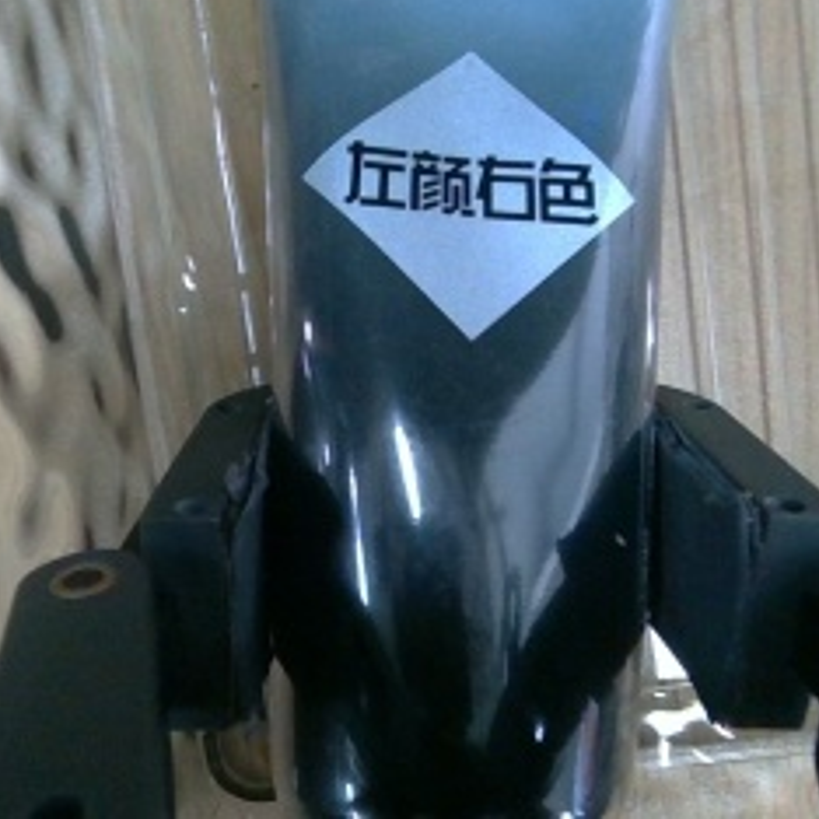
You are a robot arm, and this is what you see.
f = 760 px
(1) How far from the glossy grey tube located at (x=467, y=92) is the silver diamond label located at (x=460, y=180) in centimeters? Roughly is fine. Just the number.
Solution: 1
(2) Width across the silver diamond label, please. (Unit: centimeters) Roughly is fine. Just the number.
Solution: 2
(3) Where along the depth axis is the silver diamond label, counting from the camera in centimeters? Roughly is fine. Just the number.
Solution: 8
